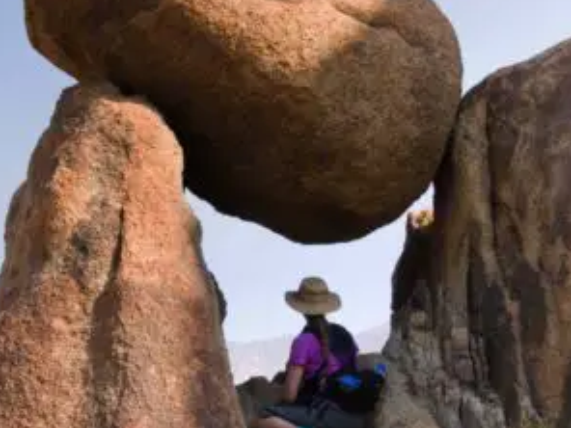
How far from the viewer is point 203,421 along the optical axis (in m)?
6.11

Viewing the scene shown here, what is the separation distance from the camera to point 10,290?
6.83 m

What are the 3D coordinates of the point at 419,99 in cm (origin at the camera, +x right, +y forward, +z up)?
(80, 794, 69)

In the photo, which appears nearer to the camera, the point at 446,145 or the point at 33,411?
the point at 33,411

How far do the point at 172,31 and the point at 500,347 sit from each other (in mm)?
2599

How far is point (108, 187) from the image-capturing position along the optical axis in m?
6.73

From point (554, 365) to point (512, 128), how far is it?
5.07 ft

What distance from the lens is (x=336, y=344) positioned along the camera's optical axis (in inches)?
322

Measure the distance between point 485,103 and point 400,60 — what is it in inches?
30.5

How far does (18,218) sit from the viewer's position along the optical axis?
7.45 metres

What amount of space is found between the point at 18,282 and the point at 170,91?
1.50 metres

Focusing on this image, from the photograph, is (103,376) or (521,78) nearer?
(103,376)

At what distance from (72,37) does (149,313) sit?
2.19 metres

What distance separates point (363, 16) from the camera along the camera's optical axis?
773cm

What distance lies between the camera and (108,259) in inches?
257

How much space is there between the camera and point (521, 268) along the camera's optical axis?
767cm

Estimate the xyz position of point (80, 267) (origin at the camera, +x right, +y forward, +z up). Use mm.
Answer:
(-1015, 6521, -262)

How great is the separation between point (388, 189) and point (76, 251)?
2340mm

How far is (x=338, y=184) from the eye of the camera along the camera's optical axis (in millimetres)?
8025

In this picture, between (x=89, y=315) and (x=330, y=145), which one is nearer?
(x=89, y=315)

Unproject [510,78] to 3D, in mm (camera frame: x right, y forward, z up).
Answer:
(1386, 8235, 840)
